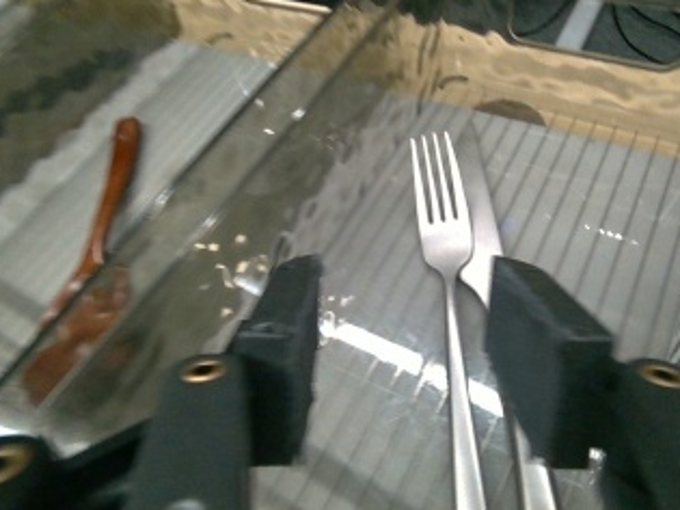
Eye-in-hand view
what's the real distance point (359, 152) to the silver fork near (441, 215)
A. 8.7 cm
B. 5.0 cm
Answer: B
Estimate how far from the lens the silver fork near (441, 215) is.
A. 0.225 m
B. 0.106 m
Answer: A
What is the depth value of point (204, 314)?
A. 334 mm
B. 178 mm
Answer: B
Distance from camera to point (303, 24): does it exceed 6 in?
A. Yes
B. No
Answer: A
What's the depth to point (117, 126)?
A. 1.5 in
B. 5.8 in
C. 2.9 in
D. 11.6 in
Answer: D
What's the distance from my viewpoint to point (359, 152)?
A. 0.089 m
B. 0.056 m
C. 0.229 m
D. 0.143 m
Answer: C
